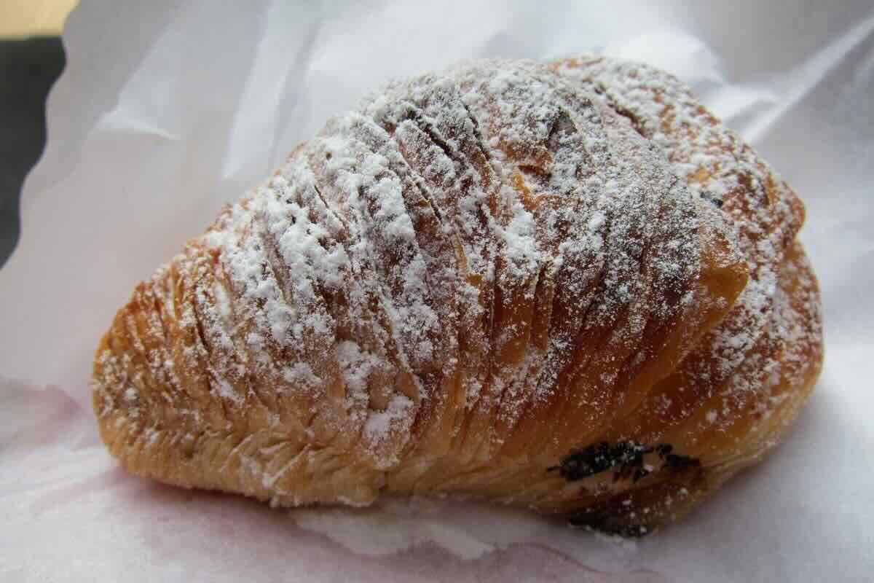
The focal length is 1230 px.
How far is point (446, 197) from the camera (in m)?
0.19
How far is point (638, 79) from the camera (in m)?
0.22
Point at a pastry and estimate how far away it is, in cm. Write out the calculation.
Pixel: (481, 308)
Opposite edges: (97, 366), (805, 261)
Apparent size = √((805 - 97)² + (366 - 261)²) = 716 px
True size ≈ 11.5 cm
Depth = focal length · true size / apparent size = 1230 · 11.5 / 716 = 19.8 cm
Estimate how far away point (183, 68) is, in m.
0.24
